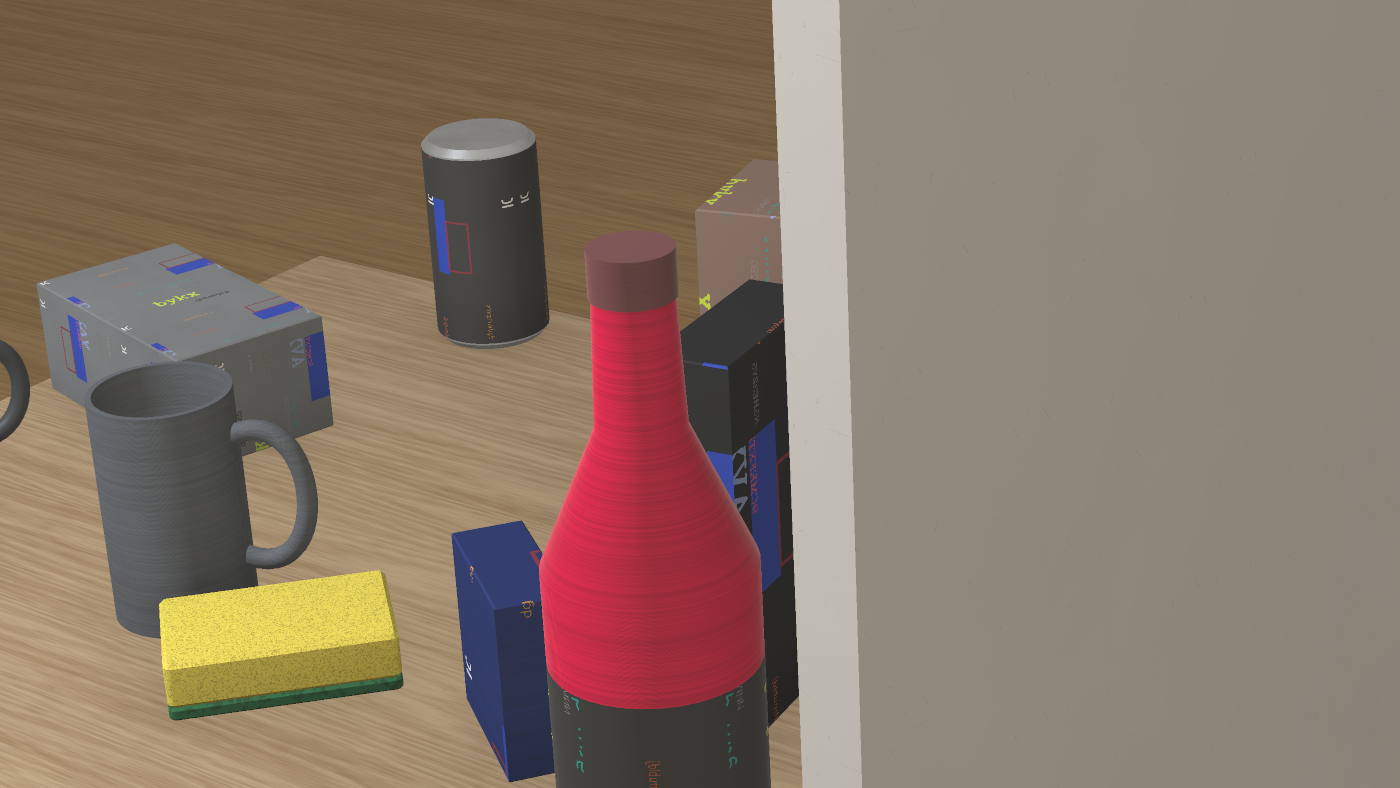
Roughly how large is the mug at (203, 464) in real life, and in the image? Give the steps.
True size ≈ 11.0 cm
Edge pixels: (188, 362), (222, 590)
Apparent size = √((222 − 188)² + (590 − 362)²) = 231 px
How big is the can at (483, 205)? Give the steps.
True size ≈ 13.3 cm
Edge pixels: (476, 119), (497, 348)
Apparent size = √((497 − 476)² + (348 − 119)²) = 230 px
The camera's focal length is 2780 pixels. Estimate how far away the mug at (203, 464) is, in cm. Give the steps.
Distance from the camera = focal length × true size ÷ apparent size = 2780 × 11.0 ÷ 231 = 132.4 cm
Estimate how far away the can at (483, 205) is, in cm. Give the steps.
Distance from the camera = focal length × true size ÷ apparent size = 2780 × 13.3 ÷ 230 = 160.8 cm
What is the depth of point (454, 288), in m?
1.608
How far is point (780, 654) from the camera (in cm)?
120.8
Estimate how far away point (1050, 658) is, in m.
0.842
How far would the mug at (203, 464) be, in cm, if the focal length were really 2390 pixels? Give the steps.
Distance from the camera = focal length × true size ÷ apparent size = 2390 × 11.0 ÷ 231 = 113.8 cm
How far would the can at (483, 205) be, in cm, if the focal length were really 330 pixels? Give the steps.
Distance from the camera = focal length × true size ÷ apparent size = 330 × 13.3 ÷ 230 = 19.1 cm
